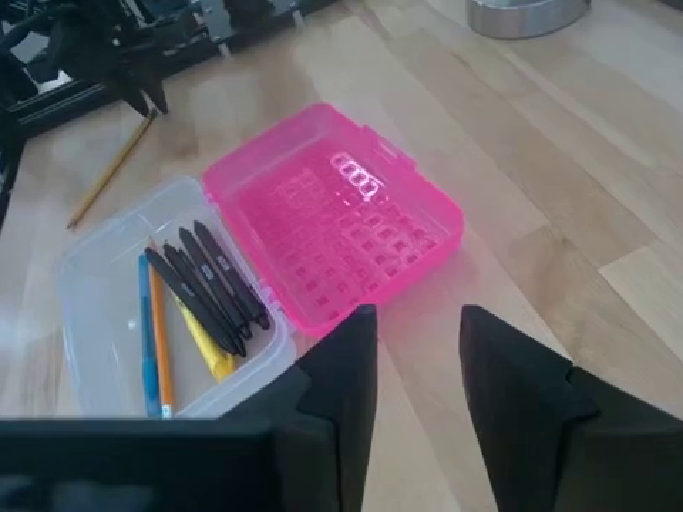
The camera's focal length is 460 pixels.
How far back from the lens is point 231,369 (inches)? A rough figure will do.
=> The z-distance from the camera to point 231,369 is 12 inches.
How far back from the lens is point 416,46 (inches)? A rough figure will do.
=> The z-distance from the camera to point 416,46 is 20 inches.
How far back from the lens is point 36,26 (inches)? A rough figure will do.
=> The z-distance from the camera to point 36,26 is 19 inches.
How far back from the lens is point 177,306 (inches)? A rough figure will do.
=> The z-distance from the camera to point 177,306 is 14 inches.
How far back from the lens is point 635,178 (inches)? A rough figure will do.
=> The z-distance from the camera to point 635,178 is 12 inches.
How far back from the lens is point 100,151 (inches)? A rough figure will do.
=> The z-distance from the camera to point 100,151 is 23 inches.
